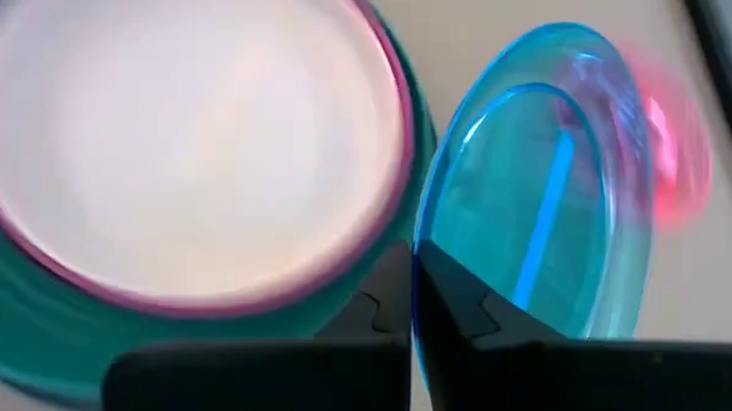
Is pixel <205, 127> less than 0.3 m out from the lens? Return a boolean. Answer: True
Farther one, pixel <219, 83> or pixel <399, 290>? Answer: Pixel <219, 83> is further away.
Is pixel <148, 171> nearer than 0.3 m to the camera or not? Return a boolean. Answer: True
